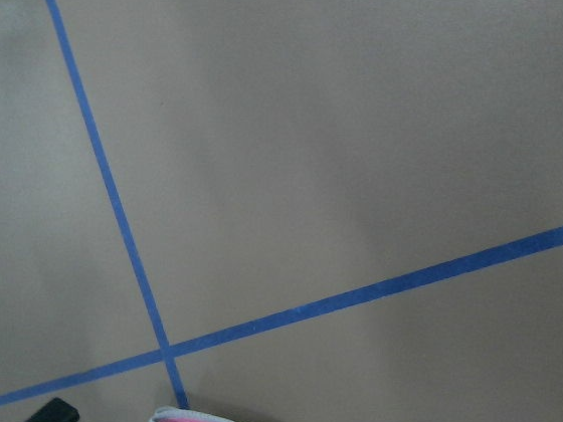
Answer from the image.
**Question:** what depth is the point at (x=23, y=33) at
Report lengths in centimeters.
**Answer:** 42.6 cm

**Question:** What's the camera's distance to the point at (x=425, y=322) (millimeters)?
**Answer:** 293 mm

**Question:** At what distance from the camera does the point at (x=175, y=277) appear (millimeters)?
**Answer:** 370 mm

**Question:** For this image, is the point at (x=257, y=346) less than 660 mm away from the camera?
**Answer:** Yes

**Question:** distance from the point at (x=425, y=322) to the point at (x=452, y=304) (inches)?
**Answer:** 0.8 in

